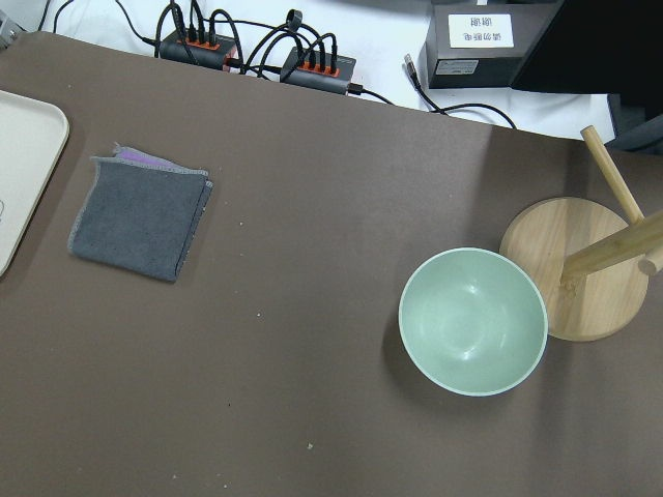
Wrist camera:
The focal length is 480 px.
Q: How wide does the green bowl near x=472, y=318 measure, in centimetres?
A: 13 cm
Q: How far does the camera sit from the green bowl near x=472, y=318, in centimetres?
A: 48 cm
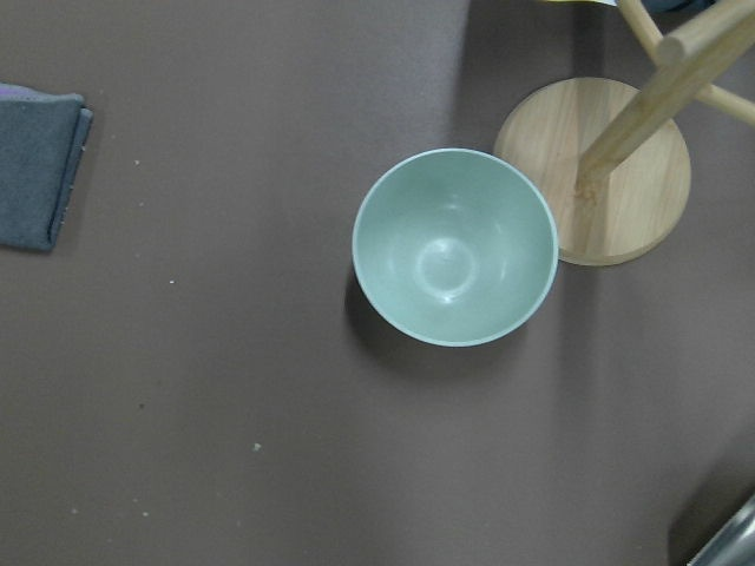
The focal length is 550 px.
Q: How far does the camera sit from the green bowl near x=454, y=242, in centimetres?
A: 40 cm
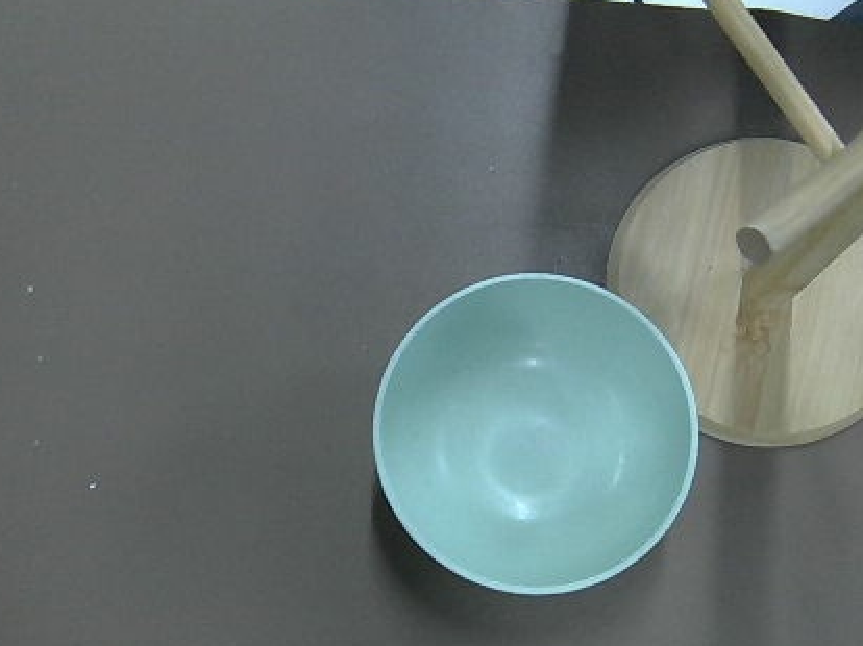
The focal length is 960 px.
Q: How far does the camera sit from the green bowl near x=536, y=411, in centimetres?
A: 44 cm
